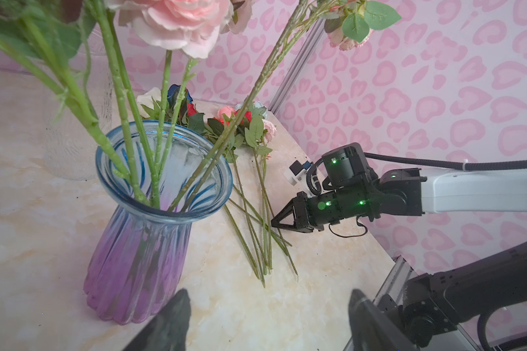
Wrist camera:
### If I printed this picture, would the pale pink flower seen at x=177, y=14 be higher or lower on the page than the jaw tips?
higher

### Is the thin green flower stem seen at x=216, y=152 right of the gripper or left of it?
left

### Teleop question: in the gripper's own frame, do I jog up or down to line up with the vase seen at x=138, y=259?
down

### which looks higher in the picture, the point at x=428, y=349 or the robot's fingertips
the robot's fingertips

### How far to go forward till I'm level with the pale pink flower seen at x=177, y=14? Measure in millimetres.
81 millimetres

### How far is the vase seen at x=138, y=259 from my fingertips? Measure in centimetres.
18.1 centimetres

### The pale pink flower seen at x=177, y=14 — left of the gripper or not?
yes

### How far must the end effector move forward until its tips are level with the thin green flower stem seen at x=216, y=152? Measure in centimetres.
13.5 centimetres

